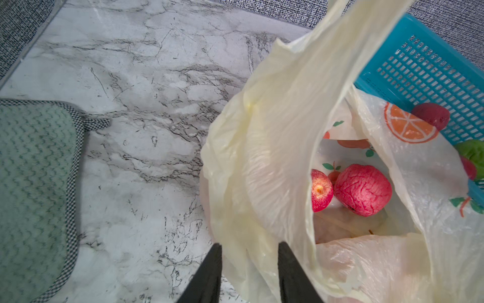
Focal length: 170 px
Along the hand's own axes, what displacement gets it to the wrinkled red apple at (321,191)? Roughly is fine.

Move 0.09 meters right, 0.05 meters down and 0.11 meters forward.

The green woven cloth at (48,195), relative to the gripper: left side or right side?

Left!

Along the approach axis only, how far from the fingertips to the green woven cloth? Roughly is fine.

Around 0.08 meters forward.

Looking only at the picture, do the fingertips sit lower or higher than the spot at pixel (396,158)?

In the picture, the fingertips appear lower than the spot at pixel (396,158).

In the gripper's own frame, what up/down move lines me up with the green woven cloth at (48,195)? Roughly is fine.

For the arm to point straight at the green woven cloth at (48,195), its up/down shift in gripper coordinates is 0.03 meters down.

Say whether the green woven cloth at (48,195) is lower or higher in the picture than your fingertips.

In the picture, the green woven cloth at (48,195) appears higher than the fingertips.

